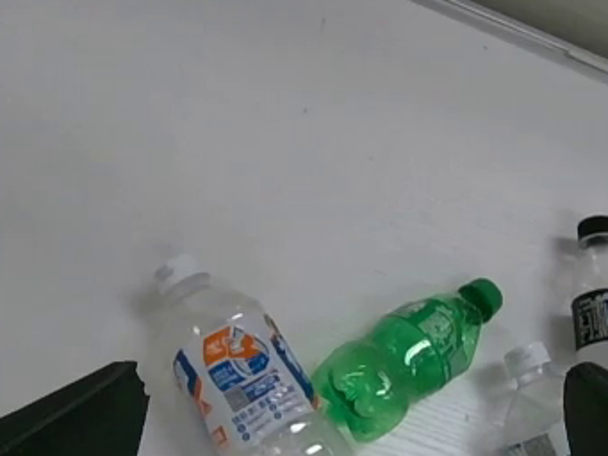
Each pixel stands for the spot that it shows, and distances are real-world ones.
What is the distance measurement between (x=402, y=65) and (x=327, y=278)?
0.218 meters

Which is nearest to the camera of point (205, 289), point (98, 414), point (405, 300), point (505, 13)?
point (98, 414)

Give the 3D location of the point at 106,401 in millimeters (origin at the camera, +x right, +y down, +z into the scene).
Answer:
(-37, 33, 132)

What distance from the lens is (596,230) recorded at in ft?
1.731

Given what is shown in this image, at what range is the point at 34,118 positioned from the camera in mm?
525

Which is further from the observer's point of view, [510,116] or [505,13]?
[505,13]

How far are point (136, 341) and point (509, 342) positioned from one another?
0.269m

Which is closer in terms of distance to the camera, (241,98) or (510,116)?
(241,98)

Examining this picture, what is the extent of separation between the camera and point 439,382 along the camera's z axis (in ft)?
1.463

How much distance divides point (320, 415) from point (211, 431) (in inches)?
2.49

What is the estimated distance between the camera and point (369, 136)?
0.574m

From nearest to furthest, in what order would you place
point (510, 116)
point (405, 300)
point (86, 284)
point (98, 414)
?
1. point (98, 414)
2. point (86, 284)
3. point (405, 300)
4. point (510, 116)

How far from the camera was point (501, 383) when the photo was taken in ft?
1.625

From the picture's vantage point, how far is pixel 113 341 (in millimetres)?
461

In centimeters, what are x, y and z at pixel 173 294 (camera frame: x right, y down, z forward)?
(-8.0, 4.2, 44.3)

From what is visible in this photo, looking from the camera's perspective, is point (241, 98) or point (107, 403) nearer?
point (107, 403)

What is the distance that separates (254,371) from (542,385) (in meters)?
0.204

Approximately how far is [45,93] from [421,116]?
0.290m

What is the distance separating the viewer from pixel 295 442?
0.390 m

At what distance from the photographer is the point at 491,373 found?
0.498m

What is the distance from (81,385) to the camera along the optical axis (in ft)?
0.432

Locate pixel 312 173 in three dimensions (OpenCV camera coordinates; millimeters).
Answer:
(8, -41, 546)

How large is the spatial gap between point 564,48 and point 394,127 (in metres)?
0.219
